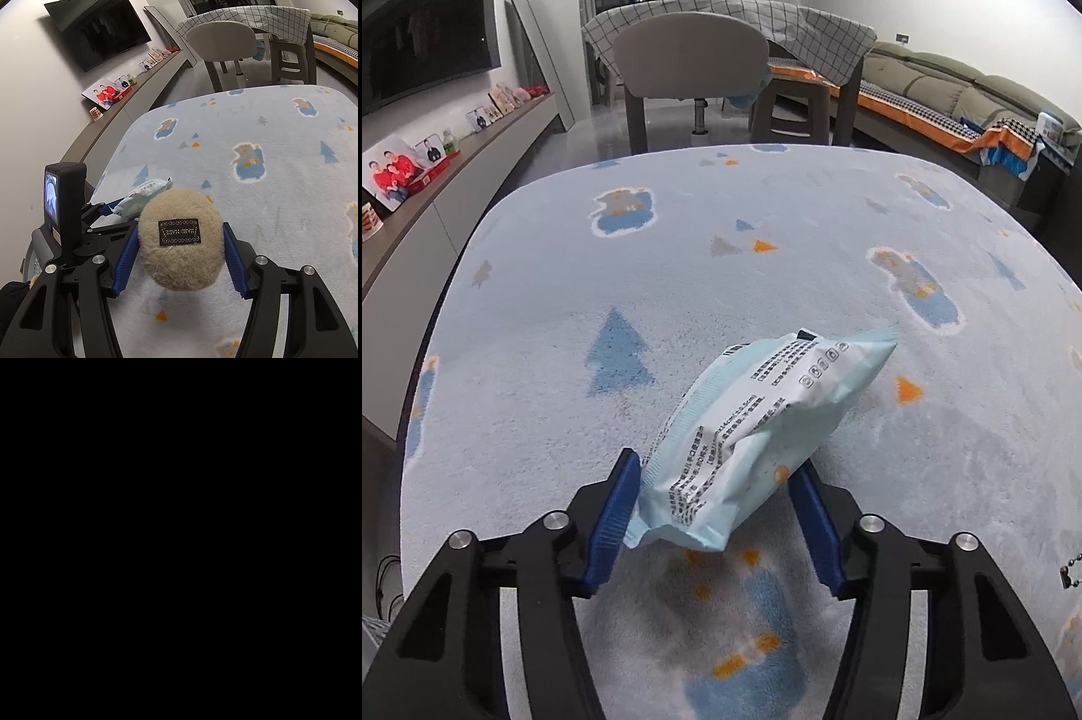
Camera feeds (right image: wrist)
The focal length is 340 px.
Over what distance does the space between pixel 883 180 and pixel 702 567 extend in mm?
418

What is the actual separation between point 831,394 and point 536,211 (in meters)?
0.311

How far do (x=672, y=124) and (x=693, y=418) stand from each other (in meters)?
2.602

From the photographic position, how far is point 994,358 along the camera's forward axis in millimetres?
174

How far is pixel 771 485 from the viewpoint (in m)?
0.092

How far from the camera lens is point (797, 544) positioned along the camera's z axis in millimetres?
115

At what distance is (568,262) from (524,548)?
0.199 m

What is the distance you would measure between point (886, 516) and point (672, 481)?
9.4 cm

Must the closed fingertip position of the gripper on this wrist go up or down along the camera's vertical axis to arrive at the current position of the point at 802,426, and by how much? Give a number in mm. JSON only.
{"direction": "up", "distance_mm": 20}

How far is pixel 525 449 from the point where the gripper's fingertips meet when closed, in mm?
87

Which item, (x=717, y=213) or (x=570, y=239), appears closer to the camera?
(x=570, y=239)

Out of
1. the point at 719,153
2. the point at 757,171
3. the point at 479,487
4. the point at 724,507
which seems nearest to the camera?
the point at 724,507

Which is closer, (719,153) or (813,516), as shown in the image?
(813,516)

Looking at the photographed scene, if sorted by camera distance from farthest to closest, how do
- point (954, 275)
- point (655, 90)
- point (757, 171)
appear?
point (655, 90) → point (757, 171) → point (954, 275)

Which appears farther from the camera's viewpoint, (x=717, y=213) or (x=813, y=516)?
(x=717, y=213)

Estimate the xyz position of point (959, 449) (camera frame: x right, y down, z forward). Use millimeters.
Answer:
(121, 44, 137)

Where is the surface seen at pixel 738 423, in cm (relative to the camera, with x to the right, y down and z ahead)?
(0.4, 1.7, 9.3)

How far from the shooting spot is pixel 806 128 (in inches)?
48.75

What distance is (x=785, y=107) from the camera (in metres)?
2.315

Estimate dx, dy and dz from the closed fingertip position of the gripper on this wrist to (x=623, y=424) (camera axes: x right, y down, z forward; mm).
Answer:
(-40, -10, 14)

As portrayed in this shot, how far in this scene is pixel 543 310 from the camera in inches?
7.32

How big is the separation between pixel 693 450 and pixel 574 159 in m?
2.130

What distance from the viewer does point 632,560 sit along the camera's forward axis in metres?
0.109

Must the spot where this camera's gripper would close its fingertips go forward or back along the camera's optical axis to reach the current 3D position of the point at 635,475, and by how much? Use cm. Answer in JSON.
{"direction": "back", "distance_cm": 3.0}

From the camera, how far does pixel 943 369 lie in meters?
0.167

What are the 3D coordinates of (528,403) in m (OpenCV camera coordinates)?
(-0.095, 0.021, 0.147)

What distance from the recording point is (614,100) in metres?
2.714
